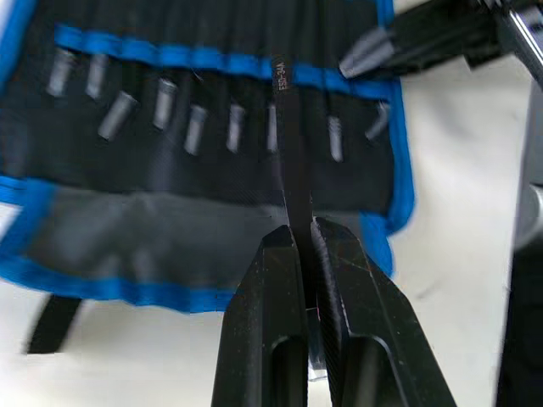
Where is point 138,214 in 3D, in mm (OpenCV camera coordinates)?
(-61, 5, 154)

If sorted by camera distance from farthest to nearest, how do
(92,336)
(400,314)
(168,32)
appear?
(168,32) → (92,336) → (400,314)

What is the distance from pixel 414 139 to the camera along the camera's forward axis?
7.91 inches

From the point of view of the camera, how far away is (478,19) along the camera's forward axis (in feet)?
0.538

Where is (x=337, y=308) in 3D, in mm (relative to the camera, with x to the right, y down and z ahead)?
(12, 20, 63)

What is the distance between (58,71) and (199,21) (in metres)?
0.081

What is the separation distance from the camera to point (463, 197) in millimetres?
196

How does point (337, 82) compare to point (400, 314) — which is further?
point (337, 82)

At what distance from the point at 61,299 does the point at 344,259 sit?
0.133m

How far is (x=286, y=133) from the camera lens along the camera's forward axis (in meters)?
0.105

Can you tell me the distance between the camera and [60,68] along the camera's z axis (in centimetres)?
17.1

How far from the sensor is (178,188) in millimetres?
159

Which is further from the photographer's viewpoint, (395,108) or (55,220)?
(395,108)

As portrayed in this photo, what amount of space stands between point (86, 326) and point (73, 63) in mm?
132

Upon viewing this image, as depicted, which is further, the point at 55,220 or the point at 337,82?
the point at 337,82

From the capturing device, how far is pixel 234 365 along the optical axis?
0.183ft

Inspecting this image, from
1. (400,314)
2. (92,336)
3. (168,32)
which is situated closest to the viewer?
(400,314)

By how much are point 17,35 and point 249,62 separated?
0.395ft

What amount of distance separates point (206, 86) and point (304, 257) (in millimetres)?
128

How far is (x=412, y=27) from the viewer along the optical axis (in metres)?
0.172

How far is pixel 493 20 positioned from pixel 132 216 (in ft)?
0.648

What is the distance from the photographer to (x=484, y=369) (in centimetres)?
16.6

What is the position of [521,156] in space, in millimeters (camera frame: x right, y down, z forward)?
(161, -30, 213)
